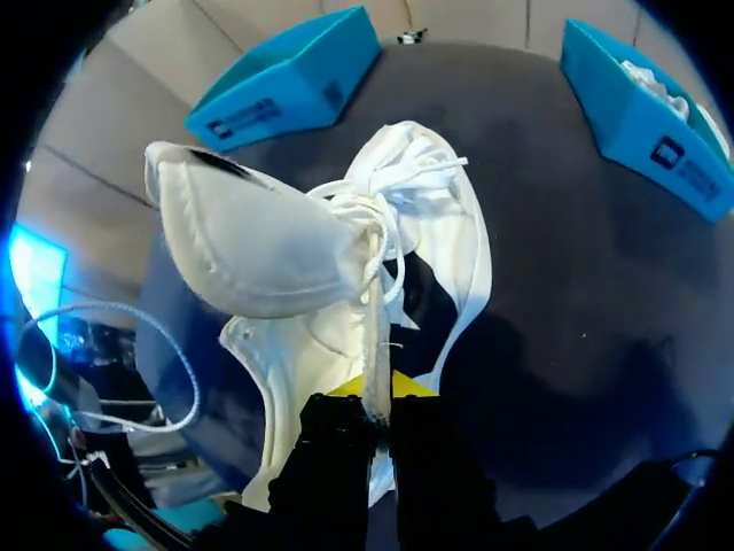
Of the point at column 521, row 260 and the point at column 381, row 101, the more distant from the viewpoint is the point at column 381, row 101.
Of the point at column 226, row 450 and the point at column 497, row 241, the more distant from the viewpoint is the point at column 226, row 450.
Of the point at column 554, row 409 and the point at column 478, row 86, the more distant from the viewpoint is the point at column 478, row 86.
Along the camera's viewing axis, the point at column 217, row 372 is 29.1 cm out.
